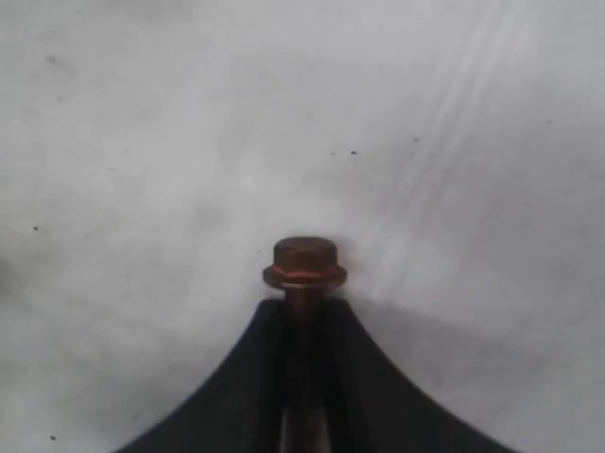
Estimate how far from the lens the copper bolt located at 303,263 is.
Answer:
11.1 cm
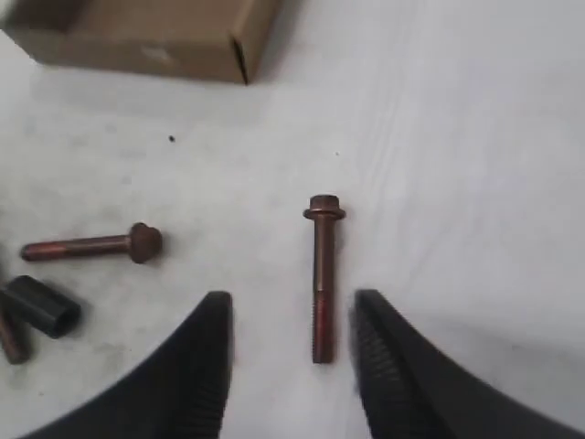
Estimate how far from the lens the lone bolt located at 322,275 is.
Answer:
21.0 cm
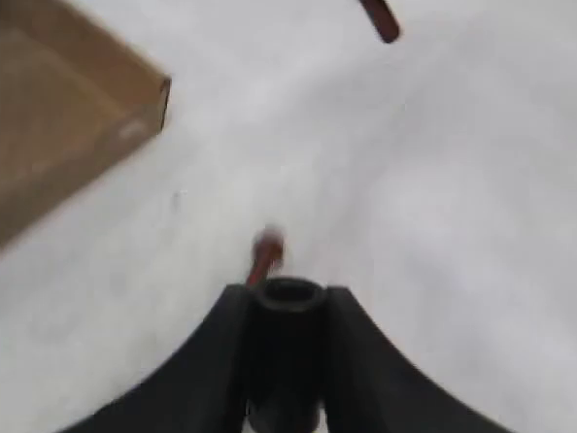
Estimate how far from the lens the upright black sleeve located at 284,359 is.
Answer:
10.6 cm
